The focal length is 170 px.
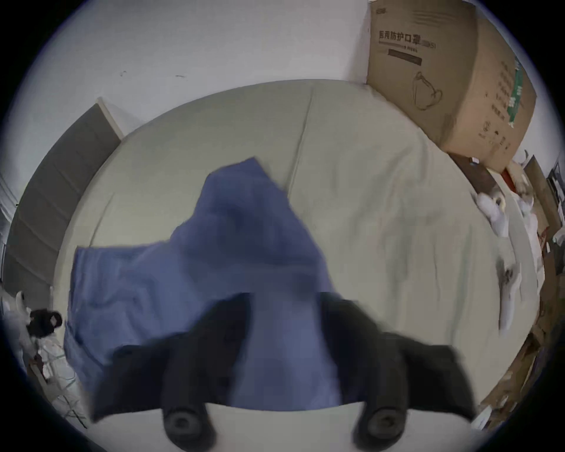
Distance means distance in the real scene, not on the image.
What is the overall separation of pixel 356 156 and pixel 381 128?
16.5 cm

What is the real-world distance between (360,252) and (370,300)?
0.059m

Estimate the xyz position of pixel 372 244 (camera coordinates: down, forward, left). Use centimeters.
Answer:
(2.2, 18.7, -11.2)

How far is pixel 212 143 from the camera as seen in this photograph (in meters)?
0.339

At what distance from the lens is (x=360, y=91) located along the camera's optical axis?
47.0 cm

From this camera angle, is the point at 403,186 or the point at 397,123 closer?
the point at 403,186

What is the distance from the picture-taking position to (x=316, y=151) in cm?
27.8

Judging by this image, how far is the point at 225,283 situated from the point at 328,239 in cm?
13.8

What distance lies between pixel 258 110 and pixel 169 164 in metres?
0.281

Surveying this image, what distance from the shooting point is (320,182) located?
24.1cm

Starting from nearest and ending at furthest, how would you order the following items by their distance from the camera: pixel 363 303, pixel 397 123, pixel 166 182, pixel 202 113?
pixel 363 303, pixel 166 182, pixel 397 123, pixel 202 113

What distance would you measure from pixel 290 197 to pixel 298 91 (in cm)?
50.4

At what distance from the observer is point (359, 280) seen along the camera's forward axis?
0.169 m

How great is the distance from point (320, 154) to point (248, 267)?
22.3 cm

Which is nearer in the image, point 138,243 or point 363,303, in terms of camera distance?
point 363,303

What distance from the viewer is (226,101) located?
1.659 feet

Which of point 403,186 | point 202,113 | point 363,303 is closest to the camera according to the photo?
point 363,303

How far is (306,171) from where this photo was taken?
256 mm

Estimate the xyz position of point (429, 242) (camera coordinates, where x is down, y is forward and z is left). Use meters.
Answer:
(0.023, 0.176, -0.209)

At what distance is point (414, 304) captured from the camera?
0.471 ft

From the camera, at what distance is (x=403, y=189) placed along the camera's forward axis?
222 mm

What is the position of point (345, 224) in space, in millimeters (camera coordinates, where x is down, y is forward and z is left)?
(-2, 204, -80)

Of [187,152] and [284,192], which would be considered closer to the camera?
[284,192]
